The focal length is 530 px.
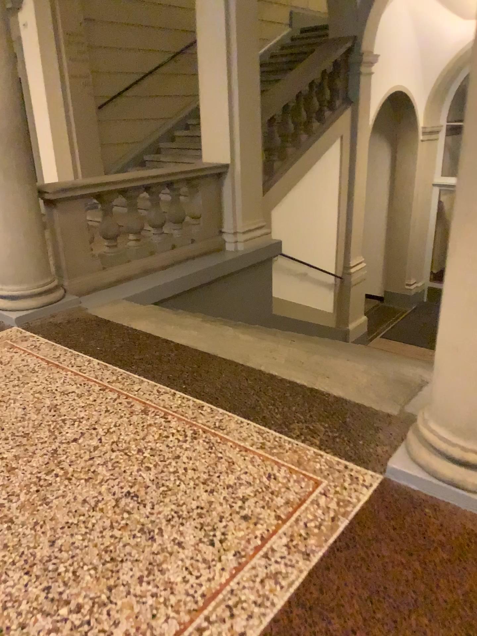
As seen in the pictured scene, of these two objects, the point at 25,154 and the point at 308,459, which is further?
the point at 25,154

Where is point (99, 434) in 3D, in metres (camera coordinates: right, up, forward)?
(-0.64, -0.58, 2.45)

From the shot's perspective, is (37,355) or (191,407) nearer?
(191,407)

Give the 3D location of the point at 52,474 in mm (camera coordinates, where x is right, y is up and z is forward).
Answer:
(-772, -681, 2191)

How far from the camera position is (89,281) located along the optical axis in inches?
171

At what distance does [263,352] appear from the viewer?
3.22 metres

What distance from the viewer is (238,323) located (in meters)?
4.31

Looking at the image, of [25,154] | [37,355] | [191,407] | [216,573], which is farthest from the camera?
[25,154]

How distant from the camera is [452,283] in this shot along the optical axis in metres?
1.90

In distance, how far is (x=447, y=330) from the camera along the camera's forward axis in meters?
1.93

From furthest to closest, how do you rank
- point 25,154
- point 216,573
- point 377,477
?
point 25,154, point 377,477, point 216,573

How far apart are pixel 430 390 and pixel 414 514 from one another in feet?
1.51

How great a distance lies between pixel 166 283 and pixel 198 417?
2.31 metres

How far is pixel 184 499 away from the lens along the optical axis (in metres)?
2.03

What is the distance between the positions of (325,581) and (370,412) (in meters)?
1.04

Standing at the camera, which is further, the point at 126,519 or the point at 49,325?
the point at 49,325

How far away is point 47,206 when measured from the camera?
3.97 m

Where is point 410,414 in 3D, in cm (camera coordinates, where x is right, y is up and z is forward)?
(82, -50, 251)

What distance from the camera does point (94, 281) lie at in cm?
438

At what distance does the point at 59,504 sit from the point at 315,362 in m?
1.61

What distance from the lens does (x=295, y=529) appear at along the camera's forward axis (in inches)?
73.4

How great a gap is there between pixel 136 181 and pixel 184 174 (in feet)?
1.69

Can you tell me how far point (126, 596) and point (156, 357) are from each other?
5.54 feet
